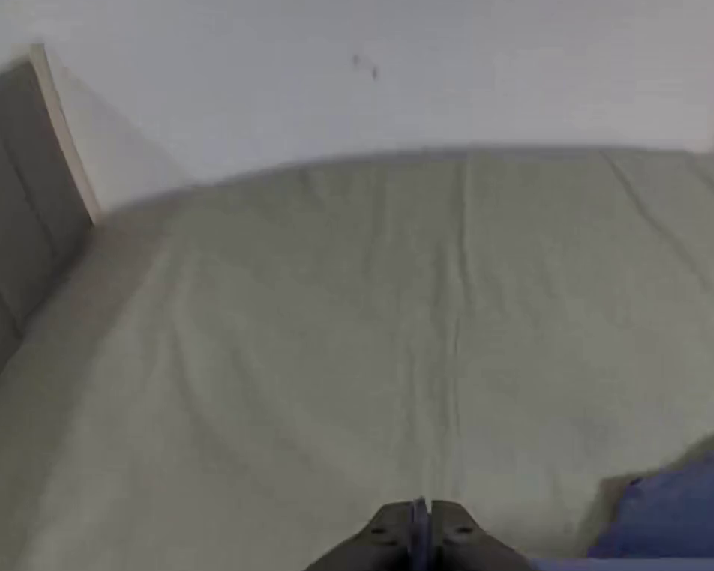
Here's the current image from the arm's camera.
How much distance separates the camera from pixel (138,562)? Tell me briefly.
=> From the lens, pixel (138,562) is about 25 centimetres away.
If I'm looking through this camera, how far away is pixel (241,3)? Tell me briefly.
=> The distance from the camera to pixel (241,3) is 61 centimetres.
Looking at this photo, is pixel (242,275) farther from the camera than pixel (393,447)?
=> yes
